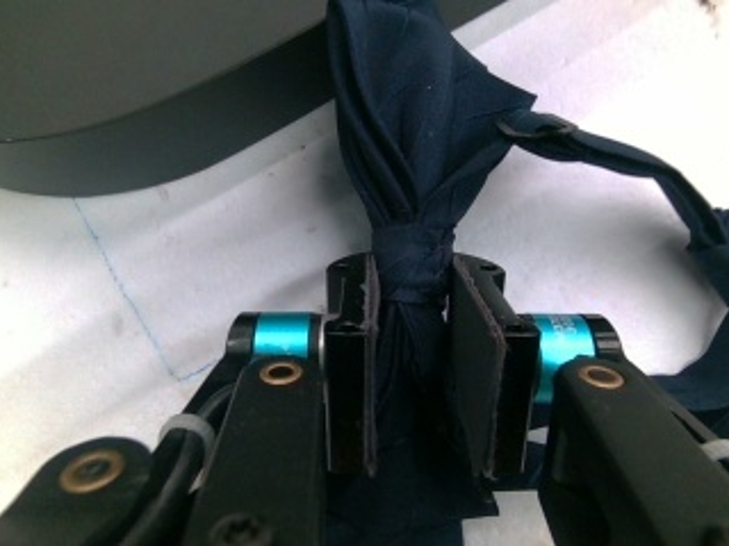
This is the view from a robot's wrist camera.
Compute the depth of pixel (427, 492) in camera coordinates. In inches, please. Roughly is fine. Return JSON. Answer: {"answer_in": 3}
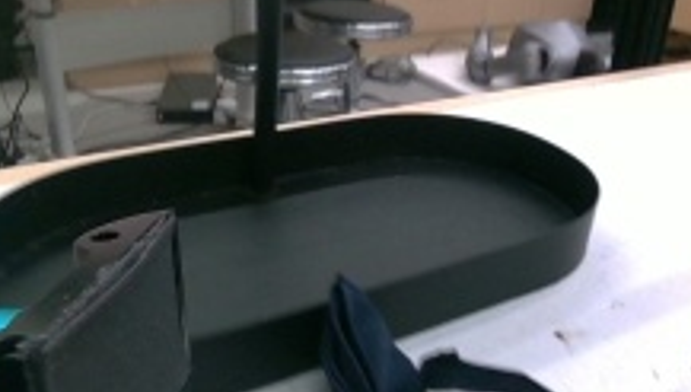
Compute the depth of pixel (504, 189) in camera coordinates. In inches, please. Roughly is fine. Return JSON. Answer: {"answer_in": 16}
